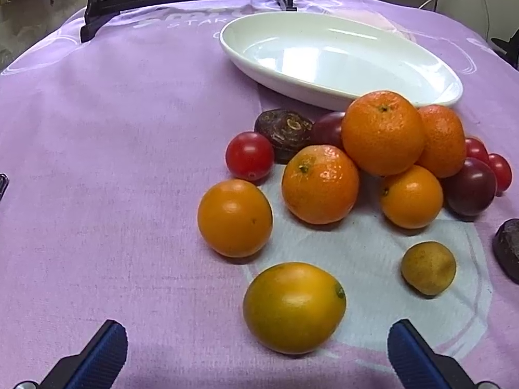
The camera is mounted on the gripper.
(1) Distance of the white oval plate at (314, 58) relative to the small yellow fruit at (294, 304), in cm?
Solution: About 29.6 cm.
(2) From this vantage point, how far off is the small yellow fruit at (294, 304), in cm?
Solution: About 11.2 cm.
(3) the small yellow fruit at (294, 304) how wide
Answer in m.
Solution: About 0.037 m.
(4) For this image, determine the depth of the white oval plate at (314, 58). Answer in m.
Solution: About 0.306 m.
